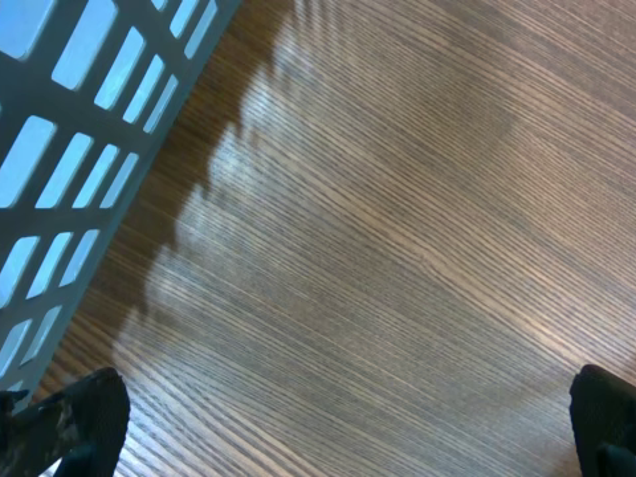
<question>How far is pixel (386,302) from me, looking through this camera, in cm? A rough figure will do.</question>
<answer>24 cm</answer>
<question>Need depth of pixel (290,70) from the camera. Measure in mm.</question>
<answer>242 mm</answer>
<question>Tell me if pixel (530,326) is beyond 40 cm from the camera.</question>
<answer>no</answer>
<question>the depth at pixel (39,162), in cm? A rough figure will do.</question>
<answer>16 cm</answer>
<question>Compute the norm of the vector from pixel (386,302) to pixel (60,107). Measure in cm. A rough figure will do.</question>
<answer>17 cm</answer>
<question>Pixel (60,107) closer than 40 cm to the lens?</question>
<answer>yes</answer>
